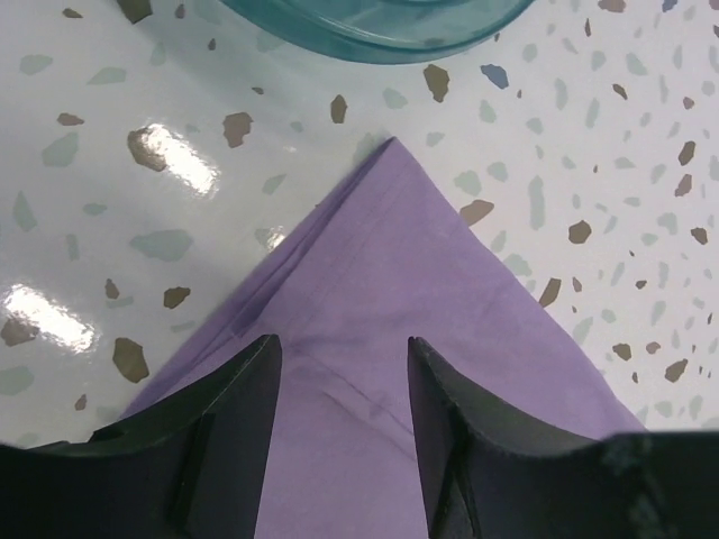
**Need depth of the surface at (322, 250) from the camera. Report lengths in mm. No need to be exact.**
217 millimetres

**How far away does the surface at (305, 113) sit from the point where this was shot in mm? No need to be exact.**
210 millimetres

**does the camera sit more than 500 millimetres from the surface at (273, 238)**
nope

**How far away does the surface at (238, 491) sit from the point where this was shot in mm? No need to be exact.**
96 millimetres

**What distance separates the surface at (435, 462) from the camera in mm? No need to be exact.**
93 millimetres

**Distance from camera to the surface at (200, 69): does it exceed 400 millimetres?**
nope

